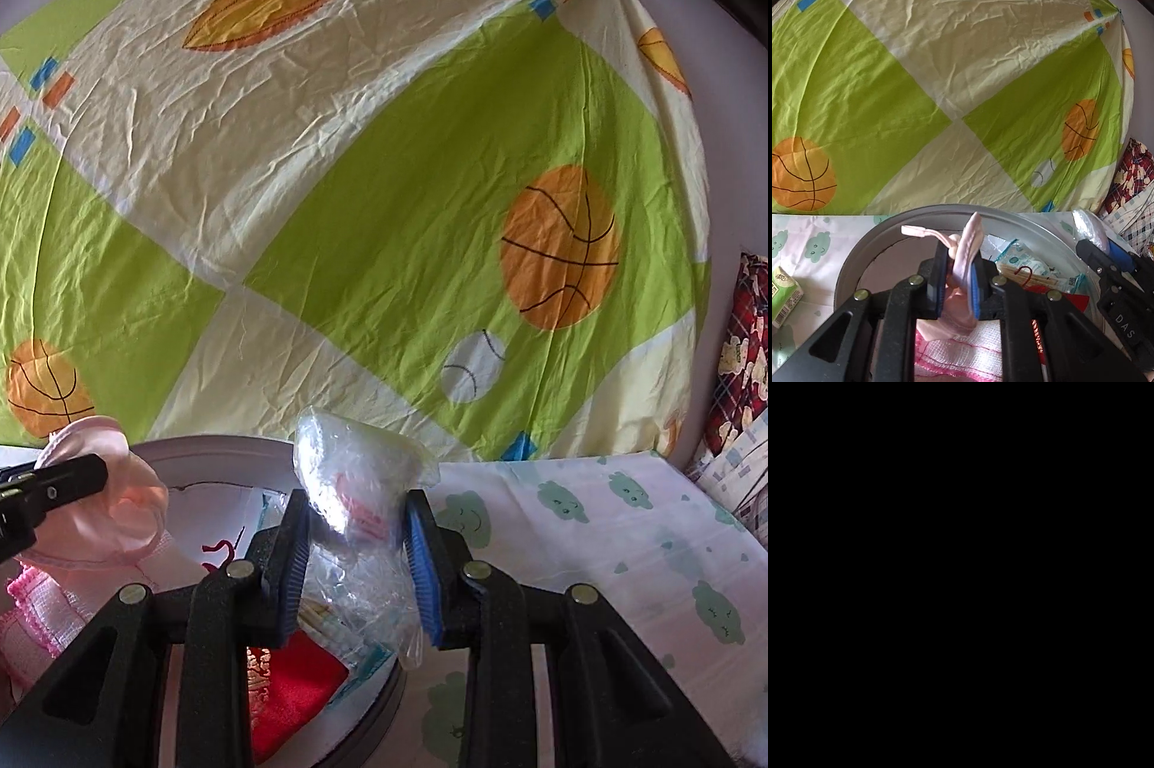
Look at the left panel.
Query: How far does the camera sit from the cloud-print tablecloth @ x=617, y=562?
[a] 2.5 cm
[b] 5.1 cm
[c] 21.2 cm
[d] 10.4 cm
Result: c
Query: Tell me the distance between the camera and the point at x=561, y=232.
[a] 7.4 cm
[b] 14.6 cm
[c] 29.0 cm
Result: c
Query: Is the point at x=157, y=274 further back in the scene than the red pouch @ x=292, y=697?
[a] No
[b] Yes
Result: b
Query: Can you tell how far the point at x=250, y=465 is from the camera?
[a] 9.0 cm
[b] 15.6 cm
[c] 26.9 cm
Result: c
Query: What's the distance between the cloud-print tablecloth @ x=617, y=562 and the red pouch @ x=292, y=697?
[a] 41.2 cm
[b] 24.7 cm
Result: b
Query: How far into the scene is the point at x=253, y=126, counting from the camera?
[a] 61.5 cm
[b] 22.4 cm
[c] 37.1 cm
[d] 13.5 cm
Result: b
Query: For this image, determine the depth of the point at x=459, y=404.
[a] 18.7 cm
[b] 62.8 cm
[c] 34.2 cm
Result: c
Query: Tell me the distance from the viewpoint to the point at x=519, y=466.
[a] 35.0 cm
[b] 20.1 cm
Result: a
